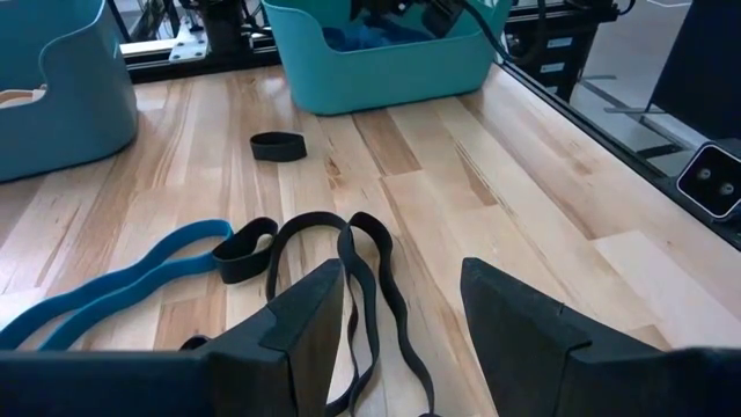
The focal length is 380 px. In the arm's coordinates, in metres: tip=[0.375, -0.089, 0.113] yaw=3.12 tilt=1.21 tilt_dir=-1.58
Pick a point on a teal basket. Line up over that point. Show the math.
Teal basket: at (343, 81)
Spot straight below the gripper: below the image
Offset right in the image ≈ -0.044 m
Offset up in the image ≈ 0.318 m
Image right, in the arm's axes = (cos(yaw), sin(yaw)) = (cos(3.12), sin(3.12)) = (-1.000, 0.022)
Image up, in the arm's axes = (-sin(yaw), cos(yaw)) = (-0.022, -1.000)
Move = offset right × image right + offset up × image up = -0.044 × (-1.000, 0.022) + 0.318 × (-0.022, -1.000) = (0.037, -0.319) m
Goal = tip + move = (0.375, -0.089) + (0.037, -0.319) = (0.412, -0.408) m
Length of the move = √(0.037² + (-0.319)²) = 0.321 m
Lined up to begin with (within 0.02 m)? 0.321 ≥ 0.02, so no
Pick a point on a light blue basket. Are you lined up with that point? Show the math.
Light blue basket: at (63, 131)
Spot straight below the gripper: below the image
Offset right in the image ≈ -0.300 m
Offset up in the image ≈ 0.239 m
Image right, in the arm's axes = (cos(yaw), sin(yaw)) = (cos(3.12), sin(3.12)) = (-1.000, 0.022)
Image up, in the arm's axes = (-sin(yaw), cos(yaw)) = (-0.022, -1.000)
Move = offset right × image right + offset up × image up = -0.300 × (-1.000, 0.022) + 0.239 × (-0.022, -1.000) = (0.295, -0.246) m
Goal = tip + move = (0.375, -0.089) + (0.295, -0.246) = (0.670, -0.335) m
Length of the move = √(0.295² + (-0.246)²) = 0.384 m
Lined up (within 0.02 m)? 0.384 ≥ 0.02, so no
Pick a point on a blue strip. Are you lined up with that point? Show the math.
Blue strip: at (114, 291)
Spot straight below the gripper: below the image
Offset right in the image ≈ -0.194 m
Offset up in the image ≈ 0.089 m
Image right, in the arm's axes = (cos(yaw), sin(yaw)) = (cos(3.12), sin(3.12)) = (-1.000, 0.022)
Image up, in the arm's axes = (-sin(yaw), cos(yaw)) = (-0.022, -1.000)
Move = offset right × image right + offset up × image up = -0.194 × (-1.000, 0.022) + 0.089 × (-0.022, -1.000) = (0.192, -0.093) m
Goal = tip + move = (0.375, -0.089) + (0.192, -0.093) = (0.567, -0.182) m
Length of the move = √(0.192² + (-0.093)²) = 0.213 m
Lined up (within 0.02 m)? 0.213 ≥ 0.02, so no
